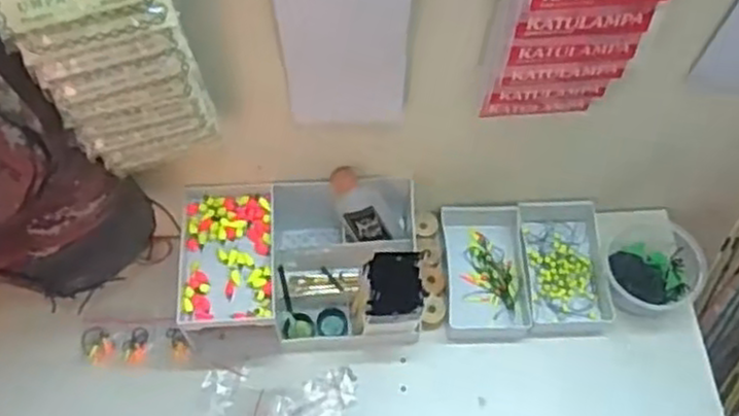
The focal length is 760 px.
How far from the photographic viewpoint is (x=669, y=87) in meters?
0.676

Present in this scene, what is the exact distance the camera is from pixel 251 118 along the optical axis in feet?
2.144

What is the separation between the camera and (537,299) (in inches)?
31.48

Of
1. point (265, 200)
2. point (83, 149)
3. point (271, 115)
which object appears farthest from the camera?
point (265, 200)

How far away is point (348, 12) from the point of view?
0.544 m

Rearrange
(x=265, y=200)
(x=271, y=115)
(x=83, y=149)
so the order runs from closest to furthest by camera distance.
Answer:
(x=83, y=149) → (x=271, y=115) → (x=265, y=200)

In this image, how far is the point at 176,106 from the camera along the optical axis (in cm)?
55.7

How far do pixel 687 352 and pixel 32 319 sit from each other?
664 mm

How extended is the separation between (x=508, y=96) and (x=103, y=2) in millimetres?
330

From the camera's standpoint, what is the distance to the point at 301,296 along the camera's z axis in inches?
31.11

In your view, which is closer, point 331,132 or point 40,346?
point 331,132

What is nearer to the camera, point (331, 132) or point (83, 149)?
point (83, 149)

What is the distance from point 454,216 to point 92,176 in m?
0.385

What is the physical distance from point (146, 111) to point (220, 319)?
23.5cm

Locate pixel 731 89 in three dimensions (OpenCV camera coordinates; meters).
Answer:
(0.320, -0.105, 0.677)

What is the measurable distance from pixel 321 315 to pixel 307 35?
325 millimetres

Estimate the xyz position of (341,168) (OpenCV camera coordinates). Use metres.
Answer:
(-0.028, -0.039, 0.747)

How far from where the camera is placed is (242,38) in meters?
0.578

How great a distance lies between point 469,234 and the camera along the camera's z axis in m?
0.837

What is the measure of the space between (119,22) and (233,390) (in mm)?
409

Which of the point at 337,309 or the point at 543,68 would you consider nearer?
the point at 543,68

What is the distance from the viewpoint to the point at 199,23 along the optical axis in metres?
0.565

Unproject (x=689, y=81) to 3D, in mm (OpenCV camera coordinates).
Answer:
(276, -109, 662)
